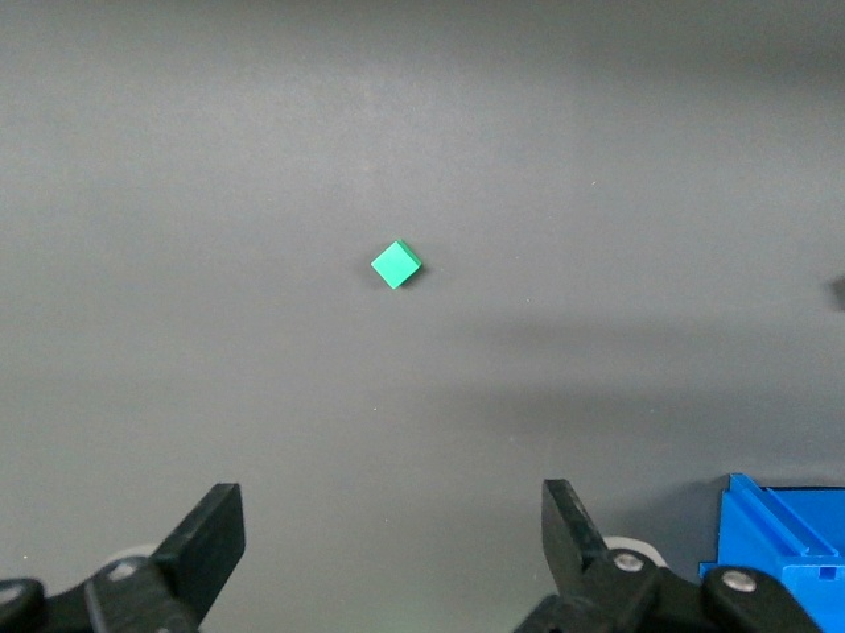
What's the green cube's width in m? Roughly is fine. Return JSON.
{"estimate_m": 0.04}

How far off is the green cube from whoever took this picture in m? Roughly is fine. Return JSON.
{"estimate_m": 0.51}

